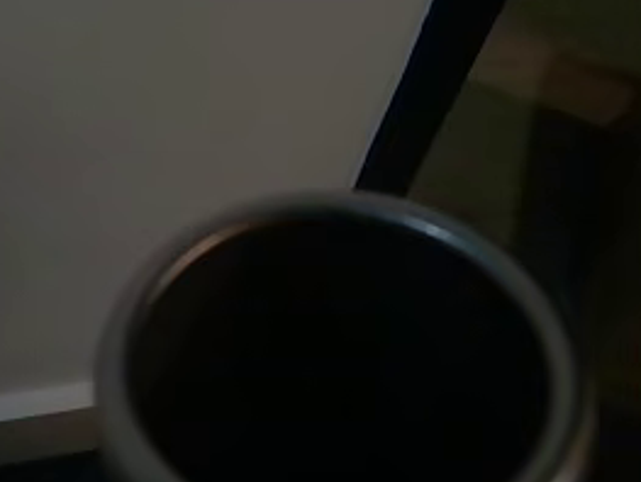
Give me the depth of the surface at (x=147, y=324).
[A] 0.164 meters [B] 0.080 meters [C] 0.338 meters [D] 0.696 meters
B
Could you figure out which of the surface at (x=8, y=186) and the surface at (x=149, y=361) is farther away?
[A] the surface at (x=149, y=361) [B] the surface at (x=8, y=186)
B
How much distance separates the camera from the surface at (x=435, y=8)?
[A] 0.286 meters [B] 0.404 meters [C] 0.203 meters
B
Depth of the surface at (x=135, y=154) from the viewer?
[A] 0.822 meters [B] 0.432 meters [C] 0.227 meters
B
